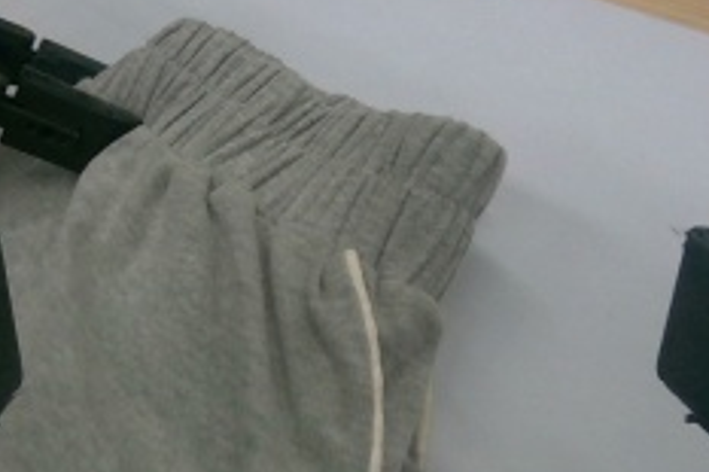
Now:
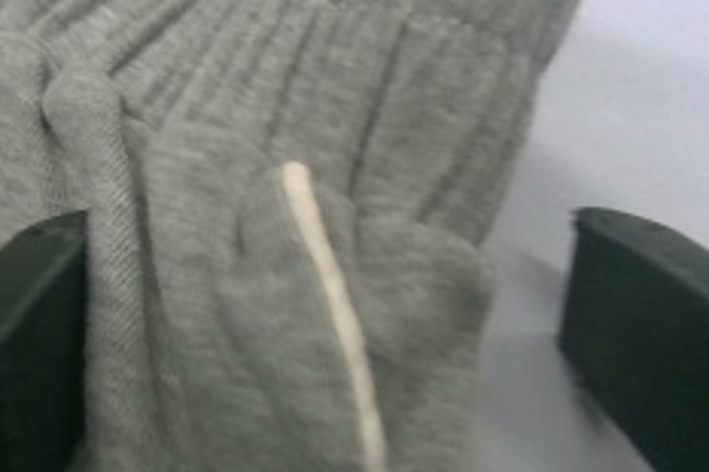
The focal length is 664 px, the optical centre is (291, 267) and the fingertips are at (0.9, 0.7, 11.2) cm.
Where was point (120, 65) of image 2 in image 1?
[255, 186]
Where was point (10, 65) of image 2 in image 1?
[189, 179]
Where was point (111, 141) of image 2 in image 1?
[249, 223]
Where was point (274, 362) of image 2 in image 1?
[335, 337]
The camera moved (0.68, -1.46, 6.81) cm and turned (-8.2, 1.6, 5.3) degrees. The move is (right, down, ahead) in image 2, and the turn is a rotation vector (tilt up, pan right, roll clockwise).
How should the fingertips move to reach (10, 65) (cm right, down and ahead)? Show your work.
Match in image 1: (189, 179)
Lens distortion: small
Corrected for the turn = (189, 179) rotated by (8.2, -1.6, -5.3) degrees = (154, 90)
Shift in x = 154 - 10 = 144 px
Pixels from centre = 154 - 291 = -137 px
Depth = (focal length * move right - pixels from centre * move ahead) / shift = (664 * 0.68 - (-137) * 6.81) / 144 = (451.52 - (-932.97)) / 144 = 1384.49 / 144 = 9.6 cm
Right of the camera = (x - centre x) * depth / focal length = (10 - 291) * 9.6 / 664 = -4.1 cm
Down from the camera = (y - centre y) * depth / focal length = (65 - 267) * 9.6 / 664 = -2.9 cm
Offset = (right, down, depth) - fingertips = (-4.1, -2.9, 9.6) - (0.9, 0.7, 11.2) = (-5.0, -3.6, -1.6) cm
Would the fingertips close on that exact spot? no
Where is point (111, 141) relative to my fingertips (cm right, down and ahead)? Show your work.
Match in image 1: (249, 223)
Lens distortion: small
Corrected for the turn = (249, 223) rotated by (8.2, -1.6, -5.3) degrees = (221, 131)
Shift in x = 221 - 111 = 110 px
Pixels from centre = 221 - 291 = -70 px
Depth = (focal length * move right - pixels from centre * move ahead) / shift = (664 * 0.68 - (-70) * 6.81) / 110 = (451.52 - (-476.7)) / 110 = 928.22 / 110 = 8.4 cm
Right of the camera = (x - centre x) * depth / focal length = (111 - 291) * 8.4 / 664 = -2.3 cm
Down from the camera = (y - centre y) * depth / focal length = (141 - 267) * 8.4 / 664 = -1.6 cm
Offset = (right, down, depth) - fingertips = (-2.3, -1.6, 8.4) - (0.9, 0.7, 11.2) = (-3.2, -2.3, -2.8) cm
Would the fingertips close on that exact spot? no
